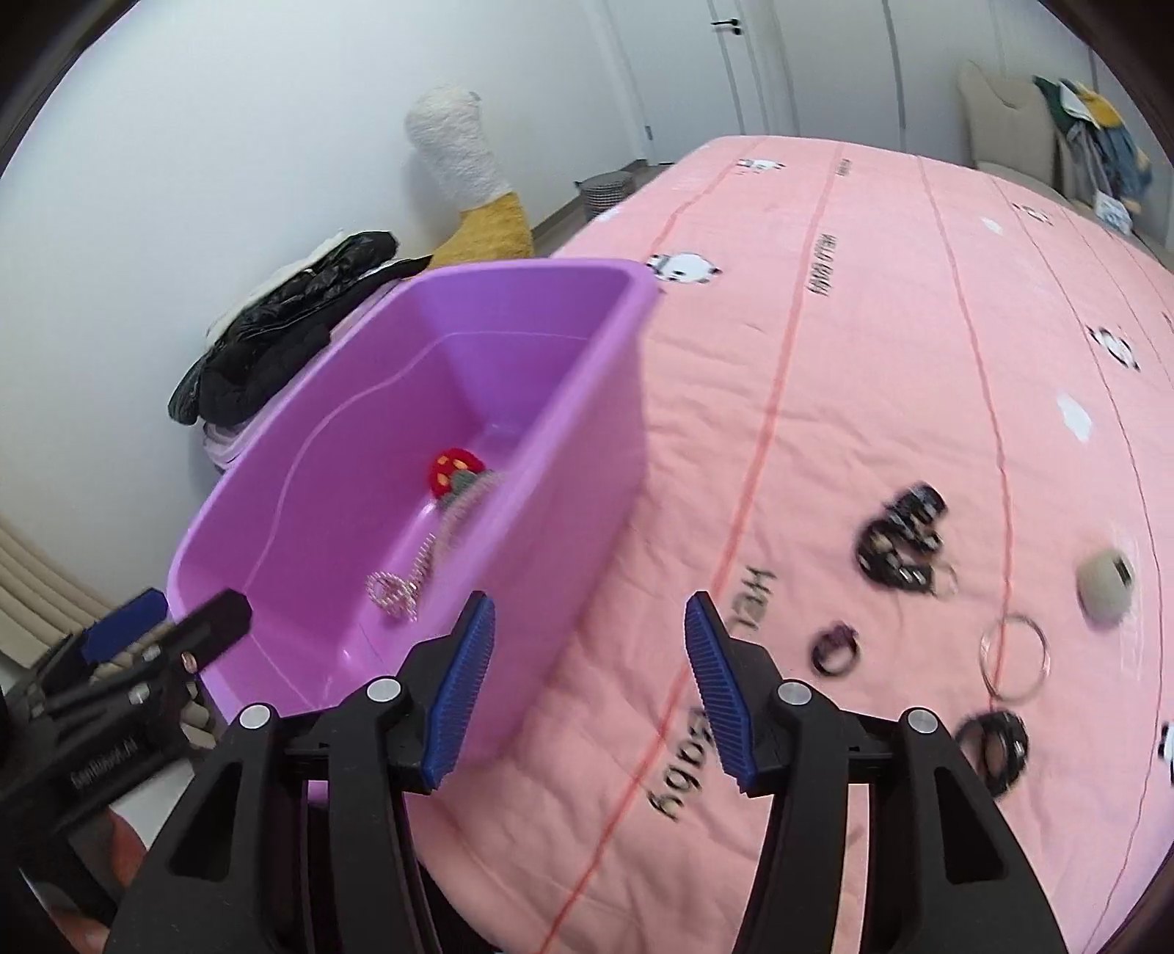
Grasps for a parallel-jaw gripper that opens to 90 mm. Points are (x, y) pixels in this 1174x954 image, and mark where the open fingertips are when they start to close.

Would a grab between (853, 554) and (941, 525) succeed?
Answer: Yes

